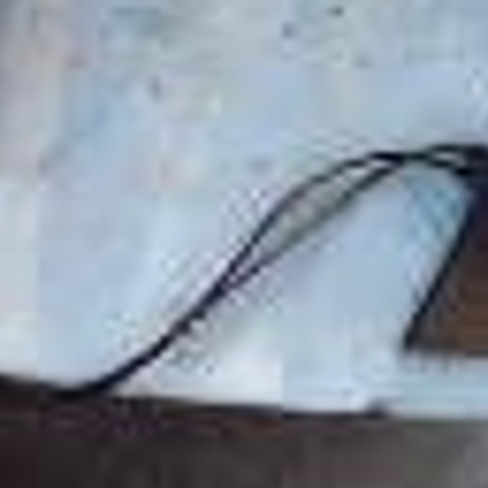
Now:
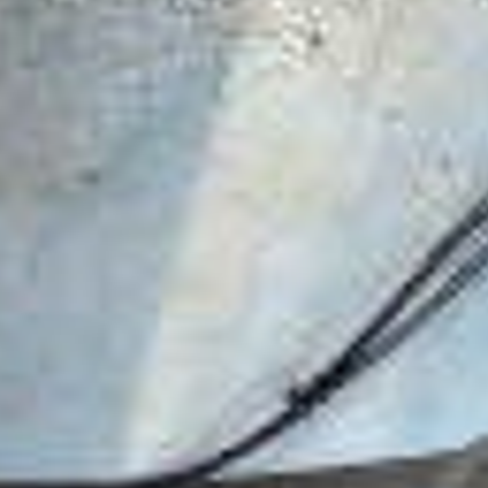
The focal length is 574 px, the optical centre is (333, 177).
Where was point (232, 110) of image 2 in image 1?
[115, 121]
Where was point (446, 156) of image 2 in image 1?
[263, 151]
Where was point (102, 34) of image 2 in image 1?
[43, 81]
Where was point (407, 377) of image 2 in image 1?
[277, 322]
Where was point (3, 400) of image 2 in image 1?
out of view
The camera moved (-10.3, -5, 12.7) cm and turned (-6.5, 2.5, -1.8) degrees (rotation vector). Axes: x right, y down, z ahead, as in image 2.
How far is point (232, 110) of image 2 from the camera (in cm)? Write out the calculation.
Match in image 1: (115, 121)
Lens distortion: too large to triangulate
Depth ≈ 17.0 cm
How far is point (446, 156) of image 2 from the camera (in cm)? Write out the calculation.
Match in image 1: (263, 151)
Lens distortion: small
With the camera's turn undone = (263, 151) rotated by (6.5, -2.5, 1.8) degrees = (238, 82)
Parallax in x = 238 - 446 = -208 px
Pixels from centre = 238 - 333 = -95 px
Depth = (focal length * move right - pixels from centre * move ahead) / parallax = (574 * (-10.3) - (-95) * 12.7) / (-208) = (-5912.2 - (-1206.5)) / (-208) = -4705.7 / (-208) = 22.6 cm
